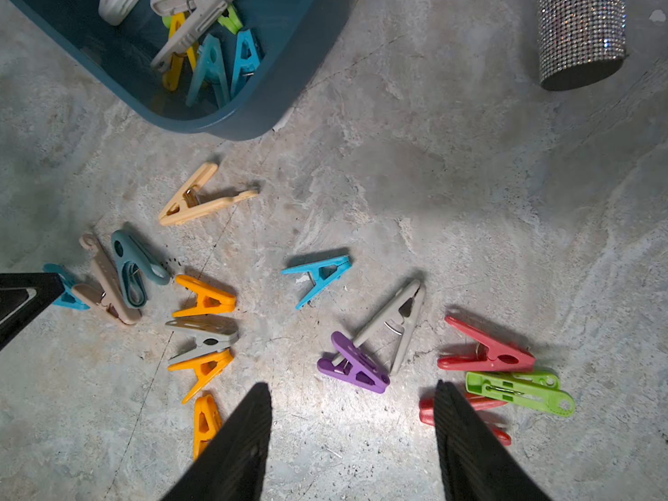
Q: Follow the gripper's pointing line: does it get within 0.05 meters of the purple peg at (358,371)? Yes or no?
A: No
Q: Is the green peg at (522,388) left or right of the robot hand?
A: Right
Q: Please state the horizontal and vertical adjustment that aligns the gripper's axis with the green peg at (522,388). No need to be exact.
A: Right 10 centimeters; down 7 centimeters
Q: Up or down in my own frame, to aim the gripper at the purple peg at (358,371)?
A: Down
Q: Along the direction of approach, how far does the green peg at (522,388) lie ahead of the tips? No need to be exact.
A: 6 centimeters
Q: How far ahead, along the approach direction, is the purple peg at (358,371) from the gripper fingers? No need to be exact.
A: 8 centimeters
